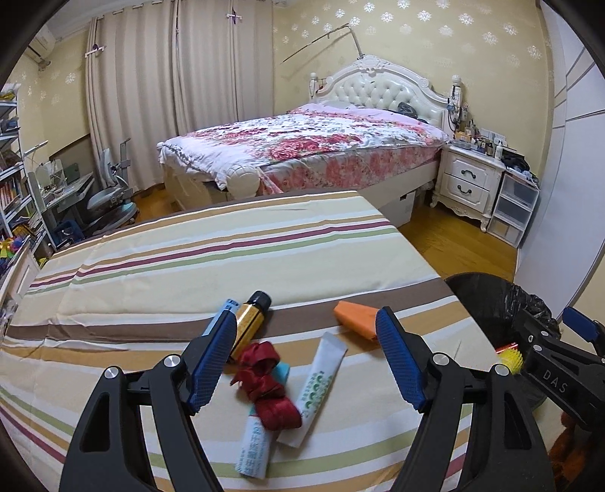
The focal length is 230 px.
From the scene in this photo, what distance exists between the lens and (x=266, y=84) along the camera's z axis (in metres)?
2.589

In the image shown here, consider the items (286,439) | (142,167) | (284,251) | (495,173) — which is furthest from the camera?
(142,167)

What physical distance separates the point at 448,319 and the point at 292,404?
0.541ft

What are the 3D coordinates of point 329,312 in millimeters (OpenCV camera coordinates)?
(22, 54, 210)

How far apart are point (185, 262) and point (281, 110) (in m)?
3.422

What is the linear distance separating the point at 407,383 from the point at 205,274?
24.6 centimetres

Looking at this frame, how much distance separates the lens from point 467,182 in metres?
1.383

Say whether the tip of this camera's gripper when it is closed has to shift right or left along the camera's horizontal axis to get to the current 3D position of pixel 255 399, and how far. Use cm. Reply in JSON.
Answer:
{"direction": "left", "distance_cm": 3.1}

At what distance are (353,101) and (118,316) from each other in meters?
2.735

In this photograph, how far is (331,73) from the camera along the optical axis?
2236 millimetres

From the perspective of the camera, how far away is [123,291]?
0.766ft

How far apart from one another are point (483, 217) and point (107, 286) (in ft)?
6.738

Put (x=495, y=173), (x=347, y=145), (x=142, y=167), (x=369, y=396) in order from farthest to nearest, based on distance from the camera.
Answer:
(x=142, y=167)
(x=495, y=173)
(x=347, y=145)
(x=369, y=396)

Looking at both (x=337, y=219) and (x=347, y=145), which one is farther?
(x=347, y=145)

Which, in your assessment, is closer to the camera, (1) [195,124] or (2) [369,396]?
(2) [369,396]

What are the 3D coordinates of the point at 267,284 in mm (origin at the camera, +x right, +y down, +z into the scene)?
(-40, 31, 243)

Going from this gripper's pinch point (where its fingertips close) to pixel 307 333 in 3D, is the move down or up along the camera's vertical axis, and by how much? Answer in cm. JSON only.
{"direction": "down", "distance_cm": 3.4}

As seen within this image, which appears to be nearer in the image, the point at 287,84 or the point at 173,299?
the point at 173,299

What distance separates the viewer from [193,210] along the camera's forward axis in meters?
0.399

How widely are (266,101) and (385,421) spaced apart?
3.514m

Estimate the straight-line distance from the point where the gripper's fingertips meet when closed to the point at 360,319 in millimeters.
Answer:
69

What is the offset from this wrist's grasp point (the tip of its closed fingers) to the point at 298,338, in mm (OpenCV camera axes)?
(-6, 37, 59)

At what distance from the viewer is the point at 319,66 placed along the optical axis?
2289 mm

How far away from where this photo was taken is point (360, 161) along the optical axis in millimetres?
915

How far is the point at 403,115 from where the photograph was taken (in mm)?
1514

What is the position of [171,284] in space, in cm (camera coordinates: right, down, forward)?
(-16.1, 3.6, 24.4)

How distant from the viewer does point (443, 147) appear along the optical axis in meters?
1.398
